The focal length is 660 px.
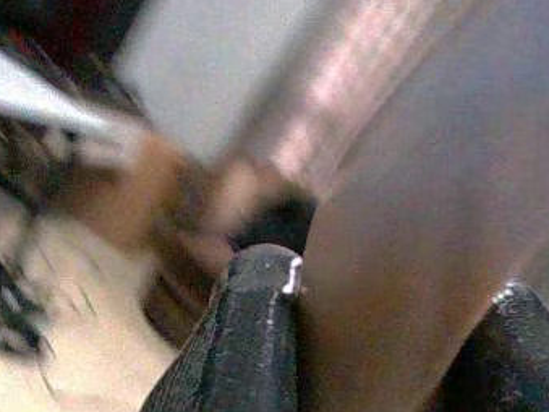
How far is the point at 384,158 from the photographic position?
0.06 meters

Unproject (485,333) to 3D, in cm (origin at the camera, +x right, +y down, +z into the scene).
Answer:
(2.1, 1.3, 6.5)

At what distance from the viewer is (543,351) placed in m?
0.06

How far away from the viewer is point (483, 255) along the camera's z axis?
2.48 inches

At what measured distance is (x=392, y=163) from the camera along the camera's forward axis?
0.06 meters

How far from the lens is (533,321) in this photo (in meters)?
0.07

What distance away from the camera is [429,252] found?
64 mm

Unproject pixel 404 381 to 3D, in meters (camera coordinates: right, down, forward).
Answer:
(0.014, 0.019, 0.070)

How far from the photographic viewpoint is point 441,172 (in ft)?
0.20

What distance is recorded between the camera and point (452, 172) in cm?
6.1

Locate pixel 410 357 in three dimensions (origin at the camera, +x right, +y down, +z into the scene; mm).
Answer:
(14, 16, 69)

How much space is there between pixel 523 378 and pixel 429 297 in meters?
0.01

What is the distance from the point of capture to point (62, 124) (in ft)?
3.67

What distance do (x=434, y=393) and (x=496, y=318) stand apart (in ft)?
0.04
